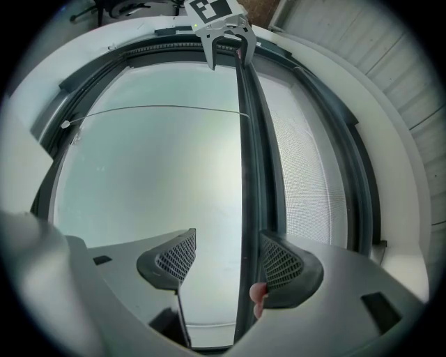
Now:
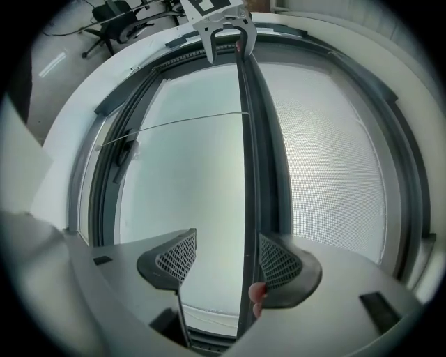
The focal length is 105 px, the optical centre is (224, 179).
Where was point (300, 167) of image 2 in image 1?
[216, 167]
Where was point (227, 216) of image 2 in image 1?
[132, 210]
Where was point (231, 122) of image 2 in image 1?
[161, 116]
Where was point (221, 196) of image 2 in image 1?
[129, 188]
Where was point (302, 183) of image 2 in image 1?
[216, 183]
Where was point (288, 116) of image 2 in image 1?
[220, 116]
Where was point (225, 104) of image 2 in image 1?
[163, 99]
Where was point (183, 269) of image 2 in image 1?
on the gripper
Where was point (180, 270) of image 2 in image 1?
on the gripper
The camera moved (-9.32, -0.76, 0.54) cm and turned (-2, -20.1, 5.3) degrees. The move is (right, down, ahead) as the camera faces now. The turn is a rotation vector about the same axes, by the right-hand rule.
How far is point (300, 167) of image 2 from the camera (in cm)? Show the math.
Match in image 1: (216, 167)
Lens distortion: too large to triangulate
Depth ≈ 17.2 cm
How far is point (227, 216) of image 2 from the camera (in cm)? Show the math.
Match in image 1: (132, 210)
Lens distortion: too large to triangulate
Depth ≈ 17.3 cm
